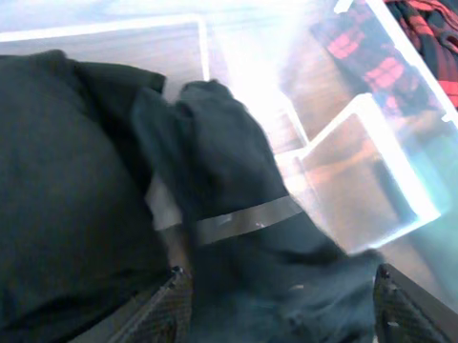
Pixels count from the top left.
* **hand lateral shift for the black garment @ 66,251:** left by 3.4 in
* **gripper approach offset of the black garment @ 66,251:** 1.2 in
